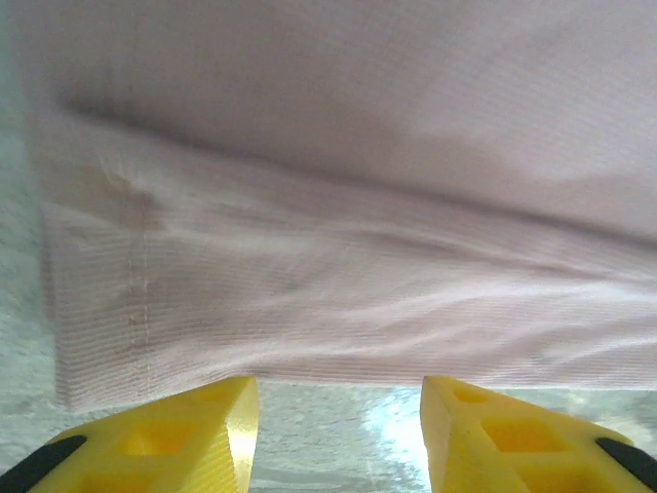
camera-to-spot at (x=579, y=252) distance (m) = 0.12
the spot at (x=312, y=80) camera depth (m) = 0.08
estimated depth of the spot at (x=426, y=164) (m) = 0.09
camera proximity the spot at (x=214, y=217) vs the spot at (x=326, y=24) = spot at (x=326, y=24)
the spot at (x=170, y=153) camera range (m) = 0.08
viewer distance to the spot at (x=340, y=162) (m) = 0.09
